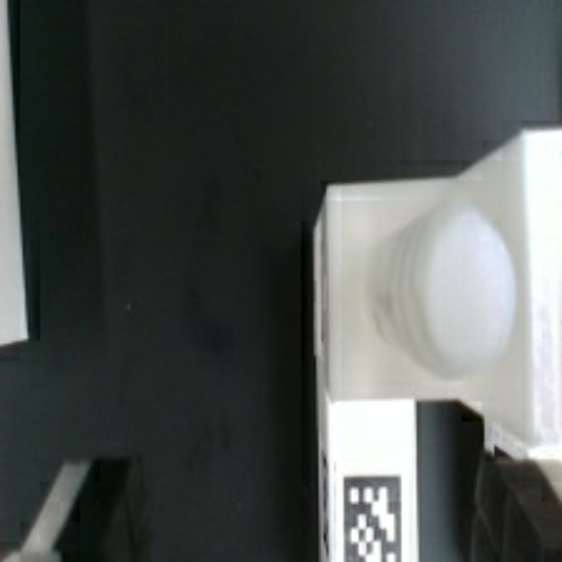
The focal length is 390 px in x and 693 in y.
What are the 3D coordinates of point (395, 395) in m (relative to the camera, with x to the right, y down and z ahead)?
(0.026, 0.016, 0.095)

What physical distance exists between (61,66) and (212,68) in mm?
65

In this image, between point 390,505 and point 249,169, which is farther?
point 249,169

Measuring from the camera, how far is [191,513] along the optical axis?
16.8cm

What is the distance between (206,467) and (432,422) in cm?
9.5

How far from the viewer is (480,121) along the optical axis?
0.546 feet

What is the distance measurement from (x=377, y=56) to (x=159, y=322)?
0.369 feet

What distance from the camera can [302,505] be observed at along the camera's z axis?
0.546ft

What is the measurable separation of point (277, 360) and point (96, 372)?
7.7 centimetres

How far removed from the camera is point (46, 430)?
0.558 feet

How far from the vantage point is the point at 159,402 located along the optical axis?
6.65 inches

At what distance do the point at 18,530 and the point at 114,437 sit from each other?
4.7cm

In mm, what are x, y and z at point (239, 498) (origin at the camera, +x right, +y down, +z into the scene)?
(-19, 53, 167)

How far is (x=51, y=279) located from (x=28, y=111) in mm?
42

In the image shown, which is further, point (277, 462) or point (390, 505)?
point (277, 462)

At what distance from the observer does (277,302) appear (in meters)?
0.168

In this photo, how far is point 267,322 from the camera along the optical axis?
168mm

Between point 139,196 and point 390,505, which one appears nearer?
point 390,505

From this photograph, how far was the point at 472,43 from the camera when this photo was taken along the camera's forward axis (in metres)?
0.167

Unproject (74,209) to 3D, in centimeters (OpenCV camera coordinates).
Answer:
(-9.1, -1.6, 17.1)

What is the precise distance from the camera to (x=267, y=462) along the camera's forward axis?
0.167 metres
